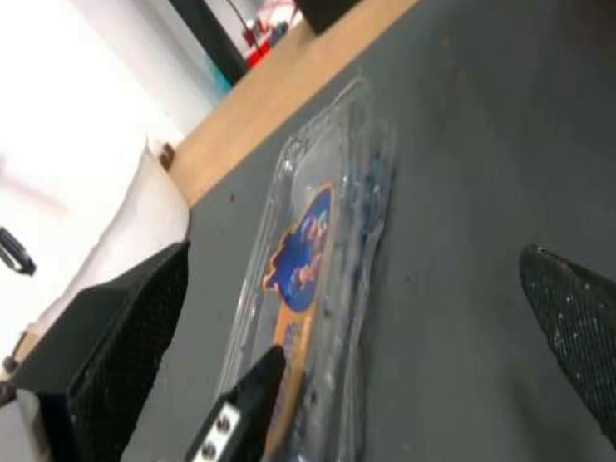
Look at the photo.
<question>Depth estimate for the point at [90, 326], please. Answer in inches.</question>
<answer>~3.2 in</answer>
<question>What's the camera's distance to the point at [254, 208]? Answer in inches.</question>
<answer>~16.4 in</answer>
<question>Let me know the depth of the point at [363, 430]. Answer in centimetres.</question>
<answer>~20.9 cm</answer>
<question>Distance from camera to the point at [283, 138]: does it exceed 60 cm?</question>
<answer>No</answer>
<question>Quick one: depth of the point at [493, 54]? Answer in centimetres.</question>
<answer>~28.5 cm</answer>
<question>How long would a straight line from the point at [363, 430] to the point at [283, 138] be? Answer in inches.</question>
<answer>~11.6 in</answer>
